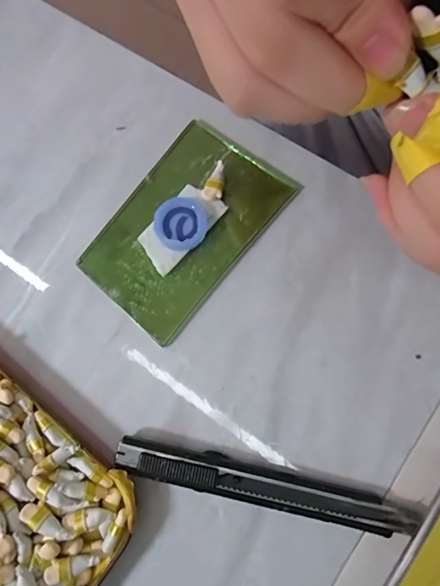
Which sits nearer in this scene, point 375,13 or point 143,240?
point 375,13

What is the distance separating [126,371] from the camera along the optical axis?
0.640 feet

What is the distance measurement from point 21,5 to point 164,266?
19.2 cm

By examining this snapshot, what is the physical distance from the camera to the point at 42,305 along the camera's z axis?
0.670 ft

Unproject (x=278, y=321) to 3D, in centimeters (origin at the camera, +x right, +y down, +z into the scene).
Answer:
(2.9, 1.4, 19.5)

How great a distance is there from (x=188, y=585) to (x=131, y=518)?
0.041m

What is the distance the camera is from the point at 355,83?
112 mm

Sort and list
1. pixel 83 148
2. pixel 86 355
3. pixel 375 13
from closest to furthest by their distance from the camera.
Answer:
pixel 375 13 → pixel 86 355 → pixel 83 148

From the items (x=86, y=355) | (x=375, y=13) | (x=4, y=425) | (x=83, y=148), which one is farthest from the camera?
(x=83, y=148)

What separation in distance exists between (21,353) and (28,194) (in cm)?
8.8

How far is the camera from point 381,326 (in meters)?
0.190

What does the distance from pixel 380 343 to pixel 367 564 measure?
0.314 feet

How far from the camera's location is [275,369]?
190mm

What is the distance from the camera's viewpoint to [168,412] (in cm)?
19.0

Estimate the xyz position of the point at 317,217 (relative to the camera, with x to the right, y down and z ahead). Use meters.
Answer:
(0.051, -0.039, 0.203)

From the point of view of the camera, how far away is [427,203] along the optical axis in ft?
0.410

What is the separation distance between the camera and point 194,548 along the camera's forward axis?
0.177 meters

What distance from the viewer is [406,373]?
0.607 ft

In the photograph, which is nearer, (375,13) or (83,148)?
(375,13)

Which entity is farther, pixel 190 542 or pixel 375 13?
pixel 190 542

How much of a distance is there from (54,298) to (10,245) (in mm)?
40

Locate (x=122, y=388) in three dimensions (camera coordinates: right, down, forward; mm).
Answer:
(-48, 47, 194)

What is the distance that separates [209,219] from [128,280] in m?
0.051
